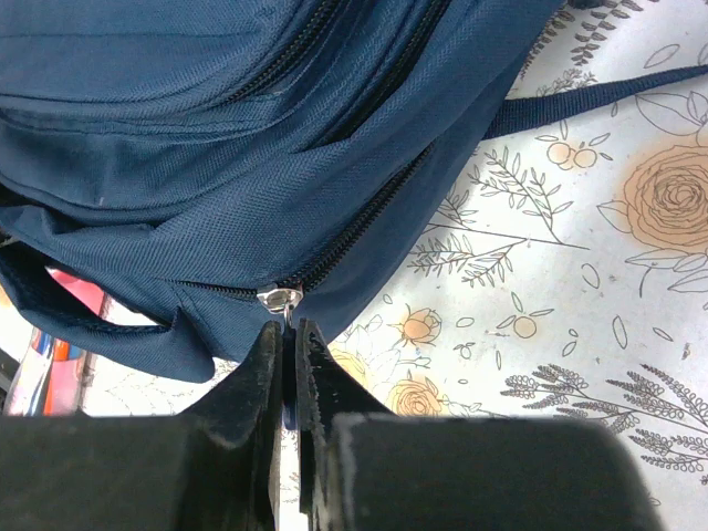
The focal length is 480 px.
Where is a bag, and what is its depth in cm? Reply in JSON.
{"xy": [218, 146], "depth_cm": 14.4}
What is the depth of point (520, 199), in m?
0.21
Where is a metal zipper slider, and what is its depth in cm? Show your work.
Location: (280, 299)
Edge pixels: (256, 293), (295, 308)
Span in pixels = √((295 - 256)² + (308 - 293)²) = 42 px
True span ≈ 1.3 cm
Depth = focal length · true span / span in pixels = 480 · 1.3 / 42 = 14.9 cm
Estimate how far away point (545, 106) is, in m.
0.21
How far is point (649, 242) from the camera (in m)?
0.19
